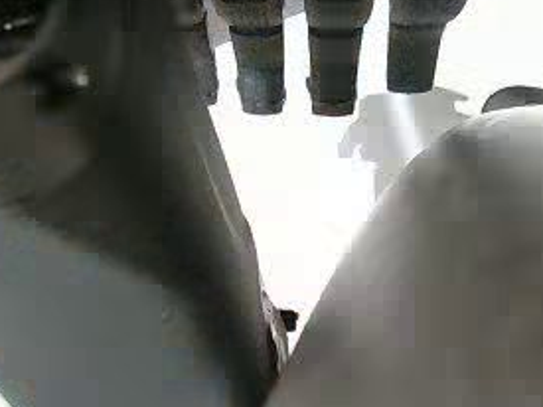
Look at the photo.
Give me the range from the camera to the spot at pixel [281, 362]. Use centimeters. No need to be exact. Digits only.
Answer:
9
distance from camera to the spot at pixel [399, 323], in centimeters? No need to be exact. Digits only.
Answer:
9
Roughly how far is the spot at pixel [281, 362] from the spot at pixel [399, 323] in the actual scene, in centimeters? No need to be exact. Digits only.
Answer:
2
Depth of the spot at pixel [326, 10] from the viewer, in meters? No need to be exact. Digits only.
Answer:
0.14
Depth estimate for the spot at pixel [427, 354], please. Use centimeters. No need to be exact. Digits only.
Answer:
8
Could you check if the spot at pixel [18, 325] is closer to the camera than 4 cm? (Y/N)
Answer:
N
